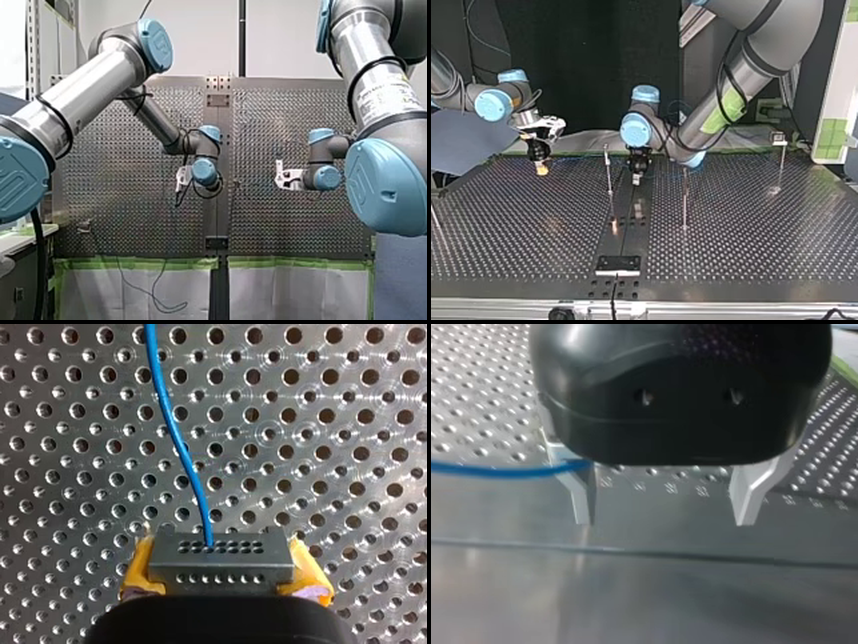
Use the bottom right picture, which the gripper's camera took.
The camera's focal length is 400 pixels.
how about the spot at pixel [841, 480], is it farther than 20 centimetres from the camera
Yes
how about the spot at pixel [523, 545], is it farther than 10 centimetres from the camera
Yes
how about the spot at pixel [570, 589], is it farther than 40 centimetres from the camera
No
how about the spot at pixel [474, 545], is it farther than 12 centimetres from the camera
Yes
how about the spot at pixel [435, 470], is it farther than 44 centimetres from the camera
No
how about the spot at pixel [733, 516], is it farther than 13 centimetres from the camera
Yes
